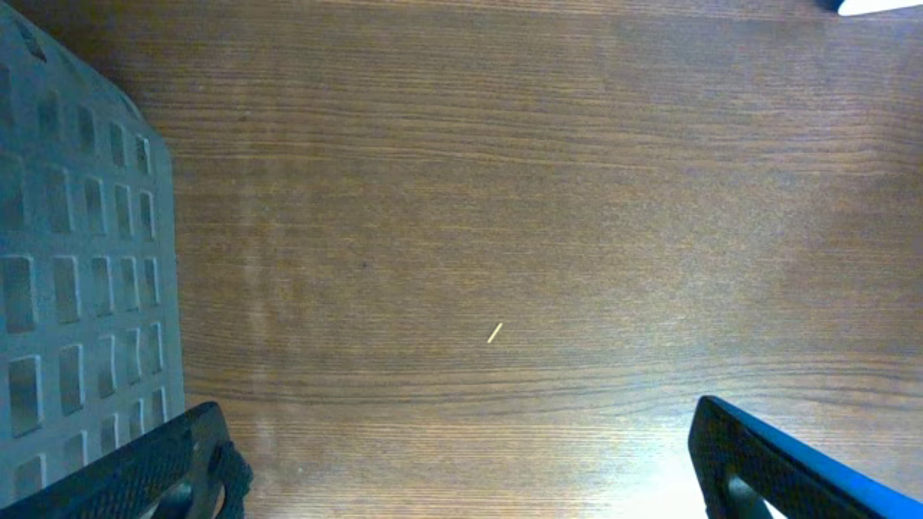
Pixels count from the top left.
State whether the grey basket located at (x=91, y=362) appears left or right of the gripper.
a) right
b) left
b) left
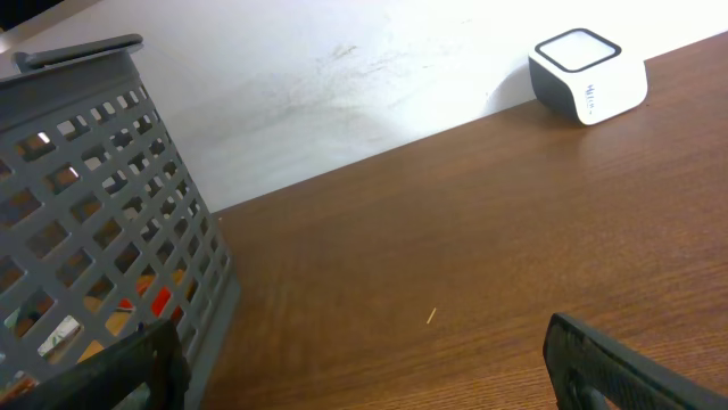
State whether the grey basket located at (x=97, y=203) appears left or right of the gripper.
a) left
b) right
a) left
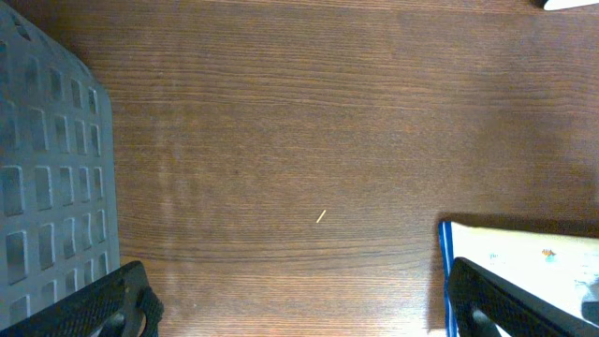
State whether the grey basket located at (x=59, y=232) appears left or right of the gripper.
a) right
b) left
b) left
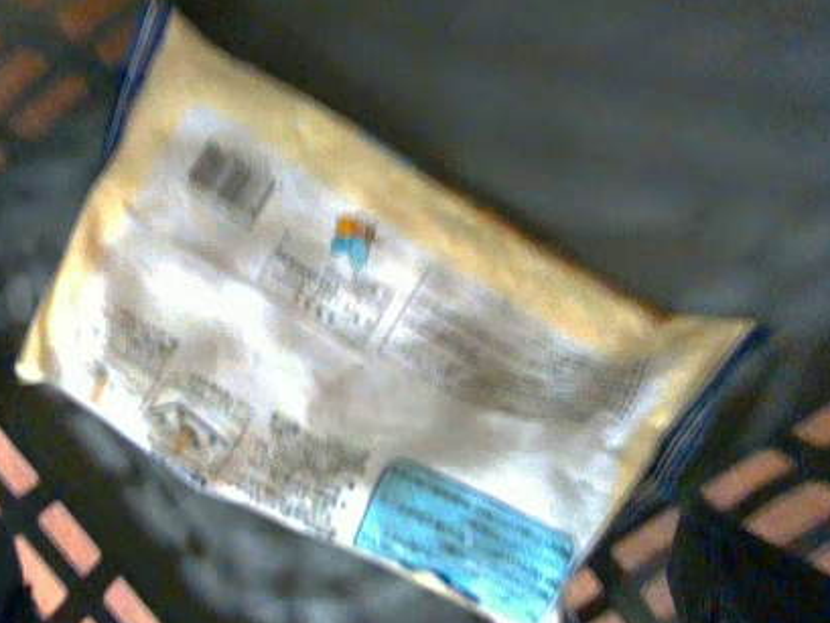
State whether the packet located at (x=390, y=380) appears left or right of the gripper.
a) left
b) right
b) right
